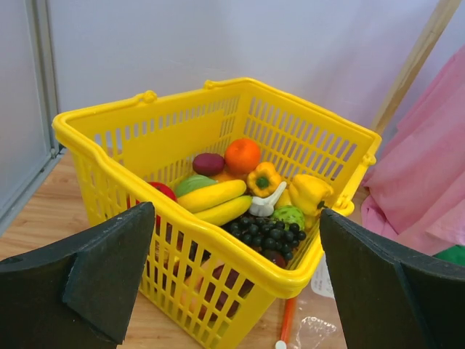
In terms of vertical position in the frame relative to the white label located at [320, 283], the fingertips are further up.
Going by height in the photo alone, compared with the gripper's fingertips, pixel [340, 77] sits higher.
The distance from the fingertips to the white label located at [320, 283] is 397 mm.
